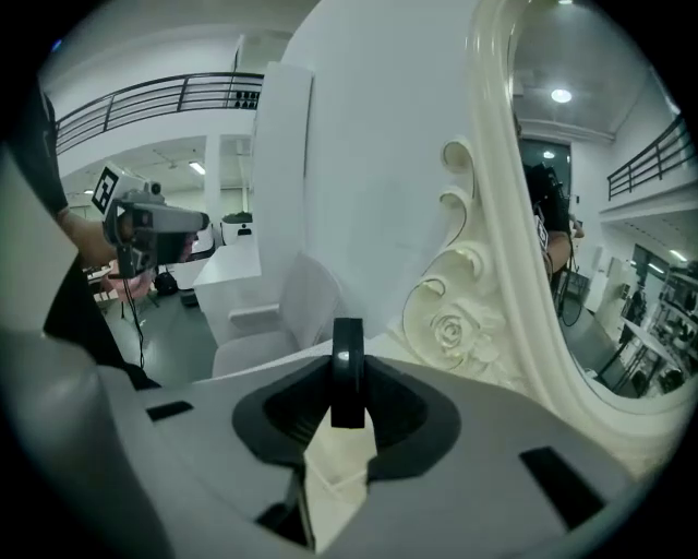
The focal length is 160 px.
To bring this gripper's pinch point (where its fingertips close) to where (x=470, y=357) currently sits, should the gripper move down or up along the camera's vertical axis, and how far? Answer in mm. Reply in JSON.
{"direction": "down", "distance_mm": 52}

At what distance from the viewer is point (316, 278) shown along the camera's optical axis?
1.930 feet

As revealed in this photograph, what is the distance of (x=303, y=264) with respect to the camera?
27.78 inches

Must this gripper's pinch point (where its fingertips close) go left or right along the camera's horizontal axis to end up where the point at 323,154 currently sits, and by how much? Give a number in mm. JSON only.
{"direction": "left", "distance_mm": 94}

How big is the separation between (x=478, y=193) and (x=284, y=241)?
83.7cm

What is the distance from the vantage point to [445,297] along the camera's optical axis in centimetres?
20.6

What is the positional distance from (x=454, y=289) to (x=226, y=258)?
4.323 ft

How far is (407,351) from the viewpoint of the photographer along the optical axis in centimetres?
27.5

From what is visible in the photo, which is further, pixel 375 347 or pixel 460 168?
pixel 375 347

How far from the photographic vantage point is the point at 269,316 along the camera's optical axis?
2.789 feet

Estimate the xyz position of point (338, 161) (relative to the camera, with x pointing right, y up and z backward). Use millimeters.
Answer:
(-33, 391, -488)

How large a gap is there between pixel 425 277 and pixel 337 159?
505 millimetres

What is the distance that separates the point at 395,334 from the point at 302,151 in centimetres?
91.4

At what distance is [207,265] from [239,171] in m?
2.562

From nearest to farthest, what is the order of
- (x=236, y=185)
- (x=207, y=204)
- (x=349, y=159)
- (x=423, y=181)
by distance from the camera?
(x=423, y=181), (x=349, y=159), (x=207, y=204), (x=236, y=185)

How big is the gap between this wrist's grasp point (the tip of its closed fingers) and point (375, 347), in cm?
20.1

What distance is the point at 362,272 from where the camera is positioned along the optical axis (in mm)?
478

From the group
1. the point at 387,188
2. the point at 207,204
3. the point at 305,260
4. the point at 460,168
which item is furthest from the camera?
the point at 207,204

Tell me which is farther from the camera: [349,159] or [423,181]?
[349,159]

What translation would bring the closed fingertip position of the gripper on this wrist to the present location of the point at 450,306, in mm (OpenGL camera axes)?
(144, 14, -91)

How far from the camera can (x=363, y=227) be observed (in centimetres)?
44.1

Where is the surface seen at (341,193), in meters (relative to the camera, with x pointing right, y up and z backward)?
(-0.021, 0.271, -0.503)

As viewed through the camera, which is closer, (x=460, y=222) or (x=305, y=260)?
(x=460, y=222)

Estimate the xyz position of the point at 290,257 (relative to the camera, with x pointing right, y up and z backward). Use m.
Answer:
(-0.315, 0.108, -0.864)

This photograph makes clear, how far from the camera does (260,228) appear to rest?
0.735 m

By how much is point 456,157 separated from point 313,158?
704mm

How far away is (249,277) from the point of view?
0.771 m
